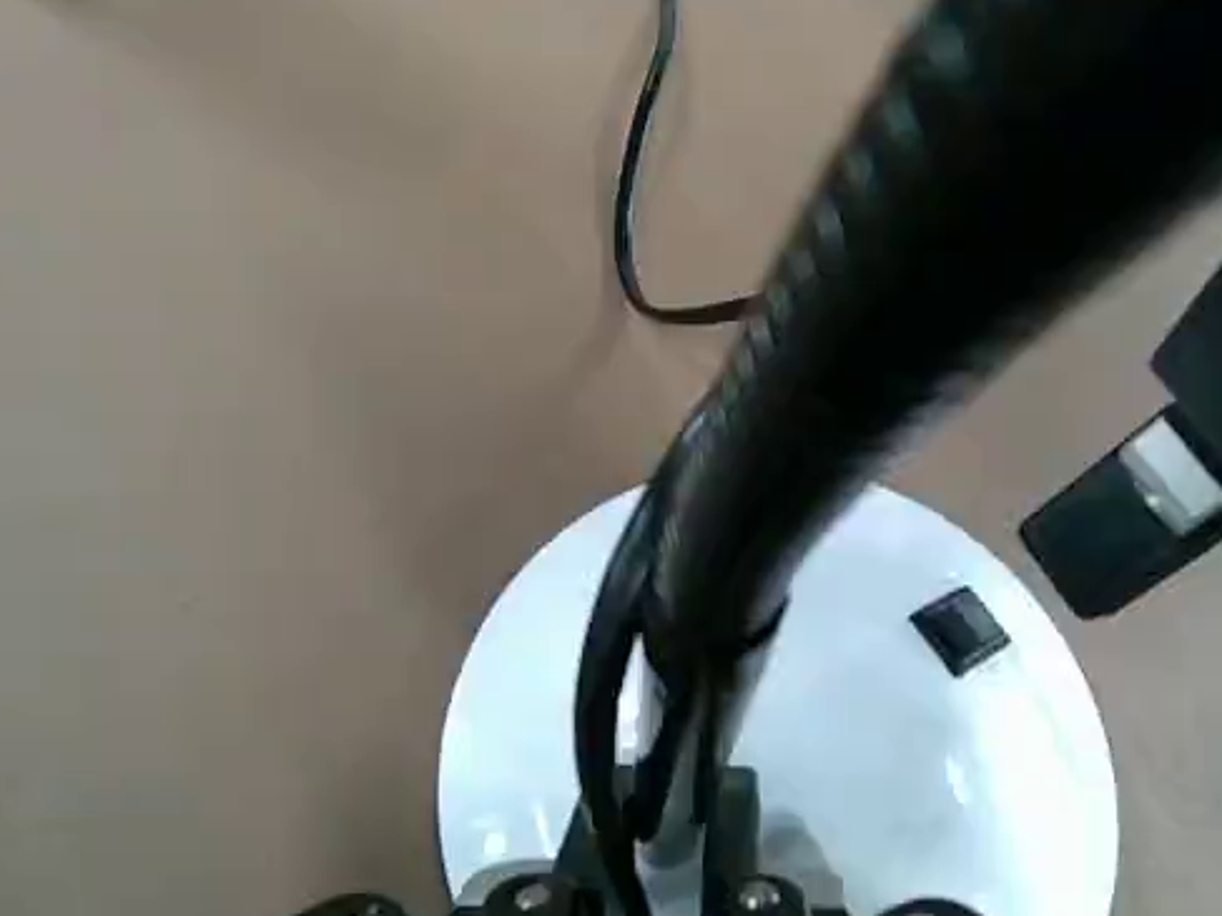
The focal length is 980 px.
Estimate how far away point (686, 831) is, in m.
0.14
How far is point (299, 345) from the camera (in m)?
0.24
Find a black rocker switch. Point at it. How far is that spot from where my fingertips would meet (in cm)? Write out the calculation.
Where the fingertips would meet: pixel (675, 821), depth ≈ 15.6 cm
Black rocker switch: pixel (954, 623), depth ≈ 22.4 cm
Ahead = object depth − fingertip depth = 22.4 − 15.6 = 6.8 cm
Right of the fingertips ≈ 6.1 cm
Down from the fingertips ≈ -2.4 cm
Total distance = √(ahead² + right² + down²) = √(6.8² + 6.1² + (-2.4)²) = 9.4 cm
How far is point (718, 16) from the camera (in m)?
0.34
